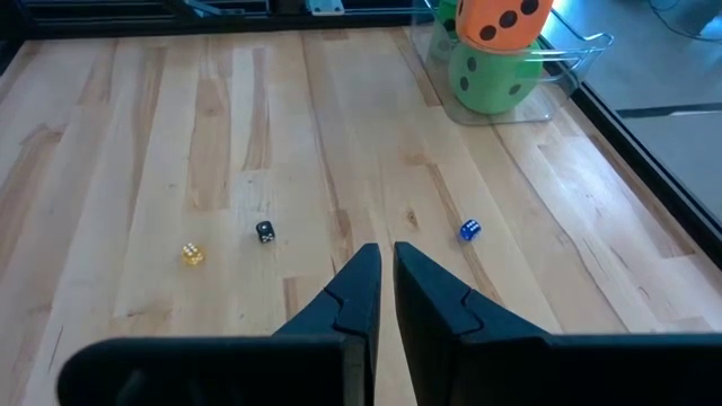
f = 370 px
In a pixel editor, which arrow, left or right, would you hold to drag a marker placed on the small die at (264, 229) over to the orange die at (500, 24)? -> Right.
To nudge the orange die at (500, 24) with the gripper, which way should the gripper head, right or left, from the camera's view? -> Right.
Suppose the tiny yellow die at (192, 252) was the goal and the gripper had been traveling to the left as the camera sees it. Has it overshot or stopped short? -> Stopped short.
